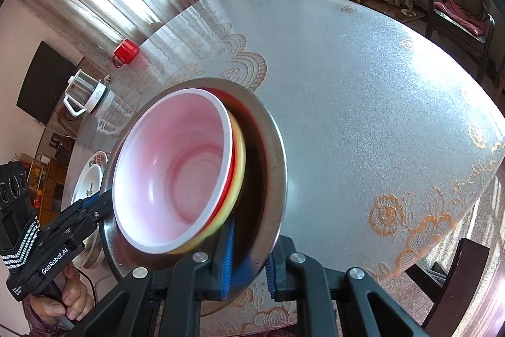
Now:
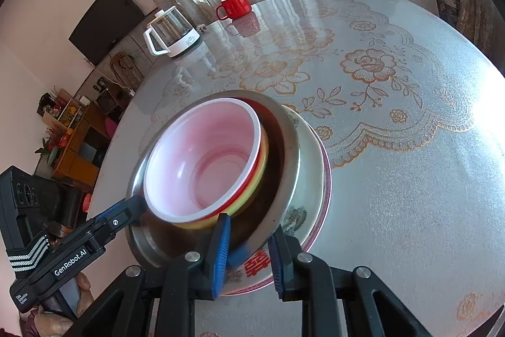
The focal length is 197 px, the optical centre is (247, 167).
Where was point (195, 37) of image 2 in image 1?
[101, 91]
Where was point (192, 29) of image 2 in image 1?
[98, 84]
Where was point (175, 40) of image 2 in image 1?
[88, 97]
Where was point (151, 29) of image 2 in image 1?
[68, 96]
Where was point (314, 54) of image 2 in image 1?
[150, 91]
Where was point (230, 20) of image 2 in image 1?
[126, 65]
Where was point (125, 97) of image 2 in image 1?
hidden
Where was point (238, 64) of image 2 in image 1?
[115, 114]
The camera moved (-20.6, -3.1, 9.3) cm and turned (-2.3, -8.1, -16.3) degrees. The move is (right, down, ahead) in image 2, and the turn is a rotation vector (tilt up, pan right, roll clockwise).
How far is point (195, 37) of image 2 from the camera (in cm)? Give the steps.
In image 1: (101, 91)
Lens distortion: too large to triangulate
Depth by eye ≈ 54.1 cm
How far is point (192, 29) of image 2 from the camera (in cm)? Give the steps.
In image 1: (98, 84)
Lens distortion: too large to triangulate
Depth by eye ≈ 52.9 cm
